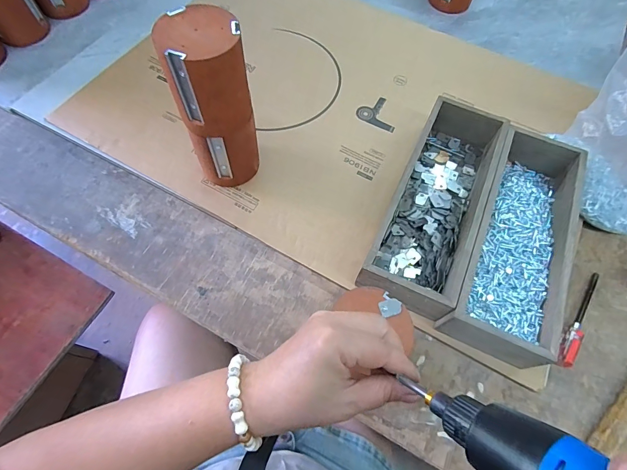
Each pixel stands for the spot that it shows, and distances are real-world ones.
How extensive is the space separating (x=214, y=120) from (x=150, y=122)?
21.4 centimetres

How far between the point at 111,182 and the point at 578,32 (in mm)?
840

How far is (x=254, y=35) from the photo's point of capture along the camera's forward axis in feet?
2.005

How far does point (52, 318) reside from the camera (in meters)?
0.631

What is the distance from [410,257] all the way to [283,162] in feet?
0.698

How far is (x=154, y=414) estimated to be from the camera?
0.237 metres

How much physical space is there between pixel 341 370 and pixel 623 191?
1.561 ft

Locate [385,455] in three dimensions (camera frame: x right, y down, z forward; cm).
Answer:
(9.8, 30.1, 50.1)

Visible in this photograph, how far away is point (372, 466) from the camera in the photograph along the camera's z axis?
0.480 meters

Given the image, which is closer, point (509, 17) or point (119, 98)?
point (119, 98)

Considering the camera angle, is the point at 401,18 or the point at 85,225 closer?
the point at 85,225

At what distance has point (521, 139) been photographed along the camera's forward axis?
491mm

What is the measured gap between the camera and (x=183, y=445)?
0.228 m

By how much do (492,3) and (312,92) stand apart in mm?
429

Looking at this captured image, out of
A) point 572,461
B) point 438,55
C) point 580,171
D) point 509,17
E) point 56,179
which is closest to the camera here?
point 572,461

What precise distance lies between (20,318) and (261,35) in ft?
2.139

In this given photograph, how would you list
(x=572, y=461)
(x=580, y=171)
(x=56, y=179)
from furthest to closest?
(x=56, y=179) → (x=580, y=171) → (x=572, y=461)

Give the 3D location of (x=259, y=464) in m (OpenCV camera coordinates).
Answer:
(-0.055, 0.228, 0.363)

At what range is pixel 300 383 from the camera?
21.9 cm

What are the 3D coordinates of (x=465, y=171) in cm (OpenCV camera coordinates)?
(21.2, -8.9, 50.2)

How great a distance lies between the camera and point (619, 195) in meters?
0.468

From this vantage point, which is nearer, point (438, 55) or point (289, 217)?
point (289, 217)

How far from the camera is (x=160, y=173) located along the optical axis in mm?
477
